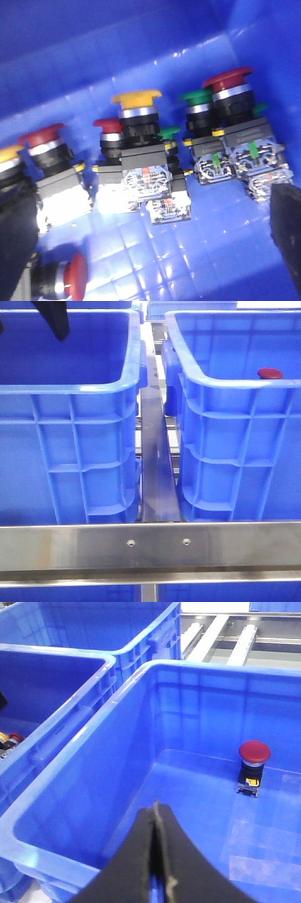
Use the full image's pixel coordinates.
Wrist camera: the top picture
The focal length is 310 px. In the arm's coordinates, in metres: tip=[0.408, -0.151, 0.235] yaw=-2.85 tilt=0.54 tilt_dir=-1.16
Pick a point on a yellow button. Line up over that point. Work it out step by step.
Yellow button: pixel (136, 97)
Going straight down, the gripper lands at: (157, 208)
Gap right in the picture ≈ -0.016 m
Gap up in the picture ≈ 0.076 m
Picture right, in the arm's axes = (cos(yaw), sin(yaw)) = (cos(-2.85), sin(-2.85)) = (-0.958, -0.287)
Picture up, in the arm's axes = (-sin(yaw), cos(yaw)) = (0.287, -0.958)
Move = gap right · picture right + gap up · picture up = -0.016 · (-0.958, -0.287) + 0.076 · (0.287, -0.958) = (0.037, -0.068) m
Target = tip + move = (0.408, -0.151) + (0.037, -0.068) = (0.445, -0.219) m
Length of the move = √(0.037² + (-0.068)²) = 0.077 m
Lined up before moving (within 0.02 m)? 0.077 ≥ 0.02, so no
